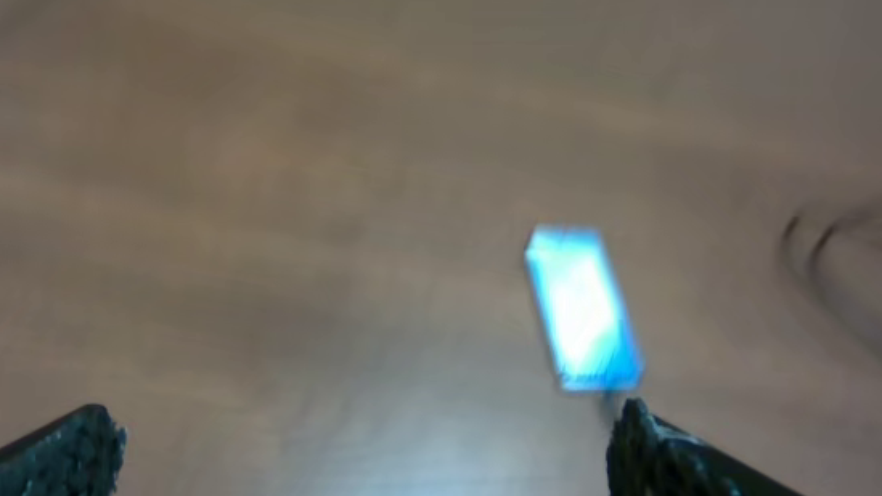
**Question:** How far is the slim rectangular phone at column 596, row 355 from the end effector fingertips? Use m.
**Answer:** 0.440 meters

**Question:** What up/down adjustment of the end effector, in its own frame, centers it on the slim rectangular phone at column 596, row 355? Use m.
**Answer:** down by 0.225 meters

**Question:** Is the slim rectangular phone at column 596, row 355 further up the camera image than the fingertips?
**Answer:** yes

